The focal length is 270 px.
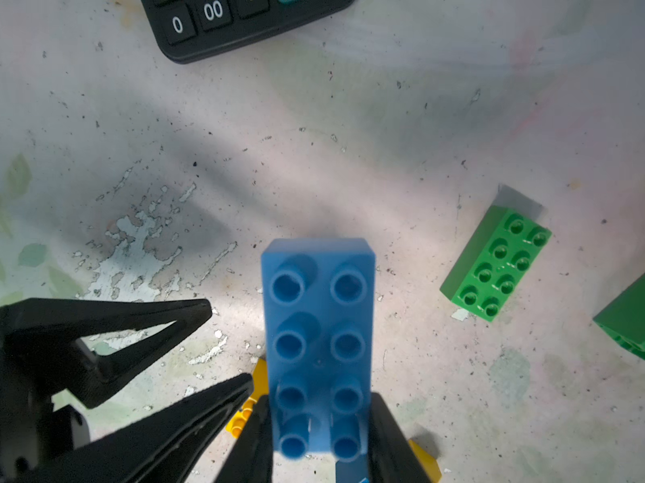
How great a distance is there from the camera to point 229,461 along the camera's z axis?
64mm

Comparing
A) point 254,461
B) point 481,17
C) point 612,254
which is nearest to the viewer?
point 254,461

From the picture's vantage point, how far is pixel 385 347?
8.30 inches

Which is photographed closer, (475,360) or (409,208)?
(409,208)

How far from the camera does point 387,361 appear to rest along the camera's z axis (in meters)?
0.21

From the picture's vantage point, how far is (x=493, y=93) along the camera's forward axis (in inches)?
6.98

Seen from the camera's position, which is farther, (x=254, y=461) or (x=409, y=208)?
(x=409, y=208)

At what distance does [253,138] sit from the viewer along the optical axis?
0.18 metres

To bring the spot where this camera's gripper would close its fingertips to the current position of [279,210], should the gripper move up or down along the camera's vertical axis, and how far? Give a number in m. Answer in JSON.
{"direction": "up", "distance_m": 0.073}

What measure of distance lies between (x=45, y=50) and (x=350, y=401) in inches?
10.44

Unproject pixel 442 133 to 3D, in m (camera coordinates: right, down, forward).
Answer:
(0.078, -0.065, 0.182)

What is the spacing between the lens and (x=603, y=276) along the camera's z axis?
19.8cm

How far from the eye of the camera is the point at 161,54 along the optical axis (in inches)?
6.87

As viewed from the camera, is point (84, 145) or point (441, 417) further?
point (441, 417)

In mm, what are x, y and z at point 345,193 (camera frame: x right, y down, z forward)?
(15, -31, 190)

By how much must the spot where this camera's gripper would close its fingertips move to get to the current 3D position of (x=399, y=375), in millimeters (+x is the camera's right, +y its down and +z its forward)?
(63, 46, 122)

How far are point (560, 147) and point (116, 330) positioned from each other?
0.907 feet

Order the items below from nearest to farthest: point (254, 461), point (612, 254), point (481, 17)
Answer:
point (254, 461) < point (481, 17) < point (612, 254)

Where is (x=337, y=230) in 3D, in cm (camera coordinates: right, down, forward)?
(1.1, -0.7, 19.4)

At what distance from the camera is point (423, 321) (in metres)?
0.21

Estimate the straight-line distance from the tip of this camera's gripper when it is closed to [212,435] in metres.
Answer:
0.06

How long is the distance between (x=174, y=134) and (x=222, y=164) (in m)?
0.04

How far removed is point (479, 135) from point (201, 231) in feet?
0.65

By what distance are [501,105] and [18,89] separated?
12.50 inches

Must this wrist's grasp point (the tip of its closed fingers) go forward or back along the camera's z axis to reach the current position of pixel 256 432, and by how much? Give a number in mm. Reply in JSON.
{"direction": "back", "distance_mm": 20}

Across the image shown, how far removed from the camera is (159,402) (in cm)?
22.4

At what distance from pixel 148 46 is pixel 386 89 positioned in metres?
0.15
